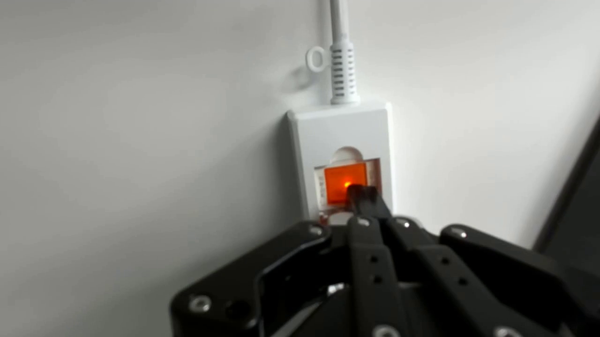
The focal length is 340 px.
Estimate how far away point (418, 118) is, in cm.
20.6
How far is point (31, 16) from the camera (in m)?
0.173
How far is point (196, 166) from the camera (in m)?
0.202
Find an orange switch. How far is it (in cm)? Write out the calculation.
Location: (342, 176)
Edge pixels: (326, 185), (366, 181)
Apparent size = √((366 − 326)² + (185 − 181)²) = 40 px
Real size ≈ 2.1 cm
Depth = focal length × real size ÷ apparent size = 340 × 2.1 ÷ 40 = 17.9 cm
